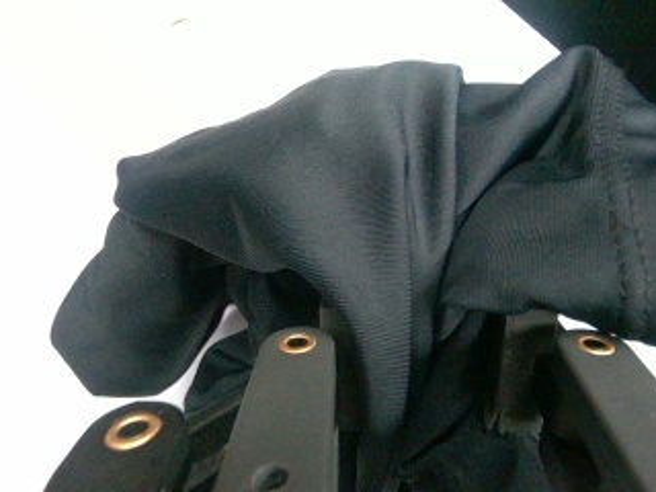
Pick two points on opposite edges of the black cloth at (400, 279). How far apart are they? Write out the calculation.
True size: about 7.6 cm
Edges: (321, 78), (458, 425)
Apparent size = sqrt((458 - 321)^2 + (425 - 78)^2) = 373 px
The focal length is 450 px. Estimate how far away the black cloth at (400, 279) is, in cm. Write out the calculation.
Depth = focal length * true size / apparent size = 450 * 7.6 / 373 = 9.2 cm
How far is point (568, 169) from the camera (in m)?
0.089
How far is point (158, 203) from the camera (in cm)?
9.5
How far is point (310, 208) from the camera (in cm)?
8.1
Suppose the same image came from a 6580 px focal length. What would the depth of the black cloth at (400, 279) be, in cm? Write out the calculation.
Depth = focal length * true size / apparent size = 6580 * 7.6 / 373 = 134.1 cm
